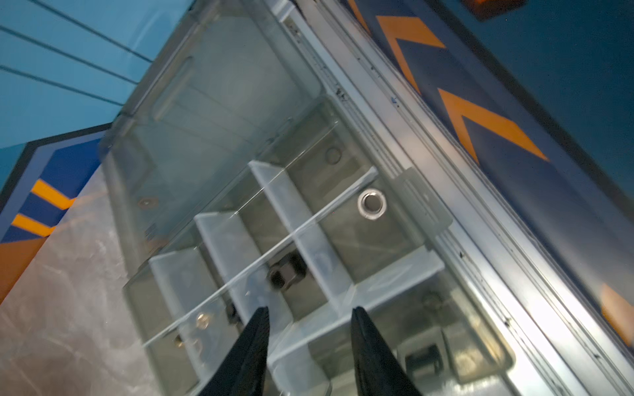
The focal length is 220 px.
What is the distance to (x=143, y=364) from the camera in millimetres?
315

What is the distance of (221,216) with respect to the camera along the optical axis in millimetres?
222

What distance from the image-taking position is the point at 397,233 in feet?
0.62

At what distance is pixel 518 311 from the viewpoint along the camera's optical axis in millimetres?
182

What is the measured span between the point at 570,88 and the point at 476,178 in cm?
14.1

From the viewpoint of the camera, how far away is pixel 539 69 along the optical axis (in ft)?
0.30

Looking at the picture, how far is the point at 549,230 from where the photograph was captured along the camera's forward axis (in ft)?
0.56

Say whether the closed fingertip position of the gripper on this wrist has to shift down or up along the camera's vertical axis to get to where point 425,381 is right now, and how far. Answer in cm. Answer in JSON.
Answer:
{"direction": "down", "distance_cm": 6.5}

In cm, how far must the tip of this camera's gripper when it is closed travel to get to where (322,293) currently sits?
12.5

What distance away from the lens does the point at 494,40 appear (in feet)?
0.34

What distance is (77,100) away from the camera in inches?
10.47

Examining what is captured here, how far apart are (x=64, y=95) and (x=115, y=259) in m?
0.22

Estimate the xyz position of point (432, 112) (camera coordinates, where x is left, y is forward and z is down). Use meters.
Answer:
(-0.125, 0.226, -0.076)

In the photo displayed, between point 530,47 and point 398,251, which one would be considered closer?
point 530,47

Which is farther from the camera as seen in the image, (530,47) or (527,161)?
(527,161)

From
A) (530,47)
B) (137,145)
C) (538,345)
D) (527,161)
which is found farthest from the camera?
(137,145)

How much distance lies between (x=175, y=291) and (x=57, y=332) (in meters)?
0.40

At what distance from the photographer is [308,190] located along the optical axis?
0.712 ft

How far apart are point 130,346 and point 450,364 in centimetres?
41.1

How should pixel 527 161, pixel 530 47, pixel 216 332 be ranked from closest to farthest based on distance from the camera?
pixel 530 47
pixel 527 161
pixel 216 332

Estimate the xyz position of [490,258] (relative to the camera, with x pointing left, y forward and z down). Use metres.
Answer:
(-0.167, 0.205, 0.057)

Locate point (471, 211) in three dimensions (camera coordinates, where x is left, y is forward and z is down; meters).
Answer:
(-0.154, 0.212, 0.017)

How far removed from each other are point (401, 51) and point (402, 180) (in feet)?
0.41

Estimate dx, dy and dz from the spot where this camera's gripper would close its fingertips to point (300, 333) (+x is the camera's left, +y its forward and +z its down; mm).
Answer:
(6, 83, 55)

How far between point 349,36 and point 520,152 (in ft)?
0.67

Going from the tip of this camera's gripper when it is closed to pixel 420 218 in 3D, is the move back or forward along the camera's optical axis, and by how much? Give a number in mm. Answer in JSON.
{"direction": "forward", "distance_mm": 48}

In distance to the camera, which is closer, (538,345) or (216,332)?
(538,345)
